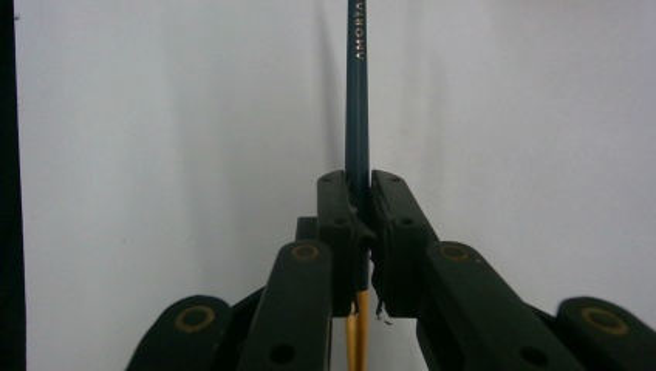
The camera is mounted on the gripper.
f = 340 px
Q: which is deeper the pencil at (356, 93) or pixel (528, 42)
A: Pixel (528, 42), by depth.
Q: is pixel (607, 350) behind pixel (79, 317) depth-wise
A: No
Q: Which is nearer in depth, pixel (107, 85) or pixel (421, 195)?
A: Pixel (421, 195) is in front.
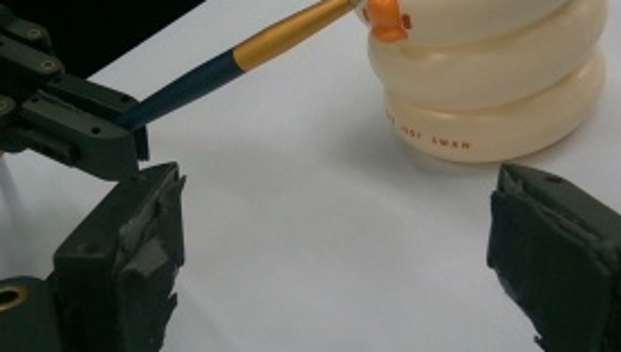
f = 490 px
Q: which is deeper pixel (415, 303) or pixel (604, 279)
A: Pixel (415, 303), by depth.
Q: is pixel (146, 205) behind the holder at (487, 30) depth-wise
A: No
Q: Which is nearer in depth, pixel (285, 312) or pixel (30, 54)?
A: Pixel (30, 54) is in front.
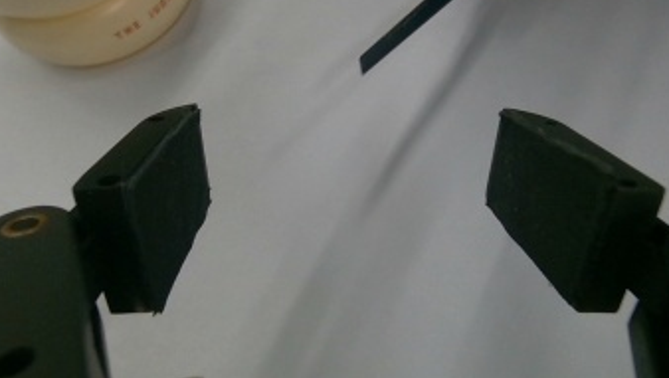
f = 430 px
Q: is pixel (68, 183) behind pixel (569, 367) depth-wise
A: Yes
